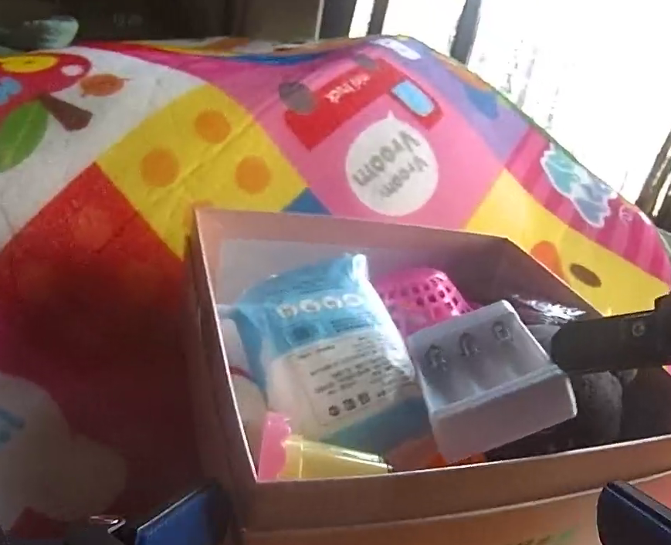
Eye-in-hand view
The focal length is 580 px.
the surface at 234,168 z distance from camera - 35.0 cm
depth of the surface at 425,539 - 15.4 cm
range to the surface at 238,184 - 35.0 cm
the surface at 205,495 z-depth - 12.3 cm
